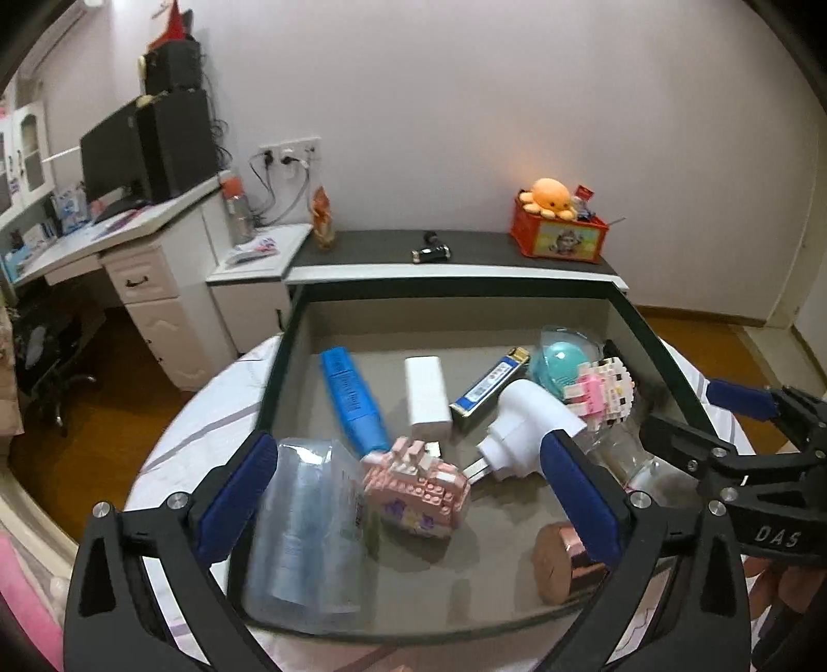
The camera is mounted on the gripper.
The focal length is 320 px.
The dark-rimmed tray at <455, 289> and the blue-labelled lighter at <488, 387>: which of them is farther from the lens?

the dark-rimmed tray

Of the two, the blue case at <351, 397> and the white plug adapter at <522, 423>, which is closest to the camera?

the white plug adapter

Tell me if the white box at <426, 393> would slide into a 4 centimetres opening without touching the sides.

yes

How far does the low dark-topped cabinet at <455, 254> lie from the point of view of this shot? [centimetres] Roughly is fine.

105 centimetres

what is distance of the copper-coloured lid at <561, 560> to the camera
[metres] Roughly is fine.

0.11 metres

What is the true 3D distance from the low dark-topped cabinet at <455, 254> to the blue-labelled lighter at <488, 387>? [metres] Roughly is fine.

0.91 metres

